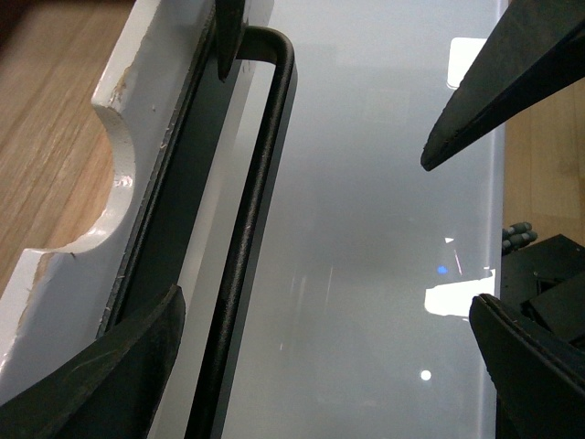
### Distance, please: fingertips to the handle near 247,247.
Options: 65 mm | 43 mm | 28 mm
28 mm

